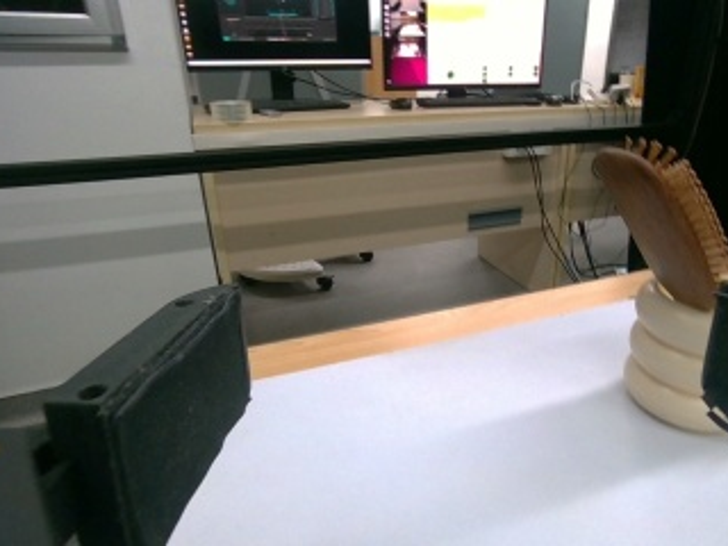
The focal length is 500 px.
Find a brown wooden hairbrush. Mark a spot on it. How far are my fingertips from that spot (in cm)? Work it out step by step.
Where the fingertips would meet: at (463, 305), depth ≈ 11.4 cm
Brown wooden hairbrush: at (660, 196), depth ≈ 29.8 cm
Ahead = object depth − fingertip depth = 29.8 − 11.4 = 18.4 cm
Right of the fingertips ≈ 13.5 cm
Down from the fingertips ≈ -5.4 cm
Straight-line distance = √(ahead² + right² + down²) = √(18.4² + 13.5² + (-5.4)²) = 23.5 cm
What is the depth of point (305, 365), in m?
0.49
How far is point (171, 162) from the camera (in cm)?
99.6
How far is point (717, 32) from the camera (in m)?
1.32
